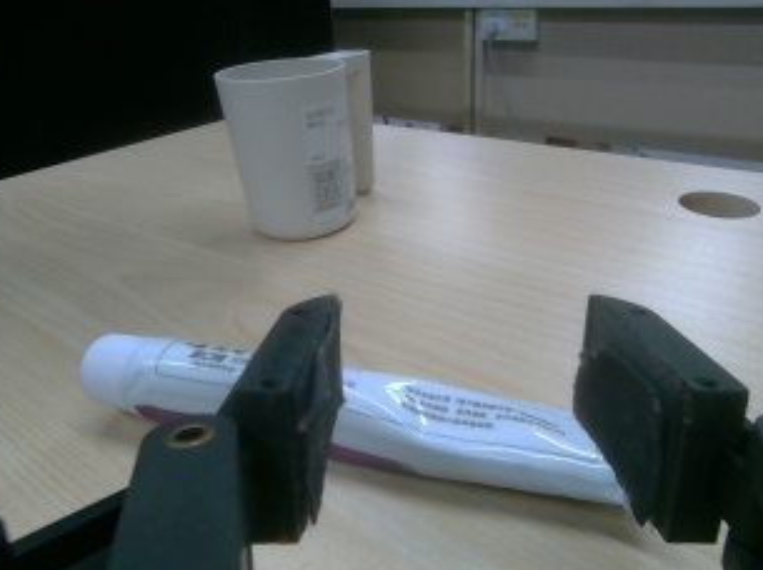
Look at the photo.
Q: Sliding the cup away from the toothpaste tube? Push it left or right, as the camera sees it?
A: left
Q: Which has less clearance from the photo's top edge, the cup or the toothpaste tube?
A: the cup
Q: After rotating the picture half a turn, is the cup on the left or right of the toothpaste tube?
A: right
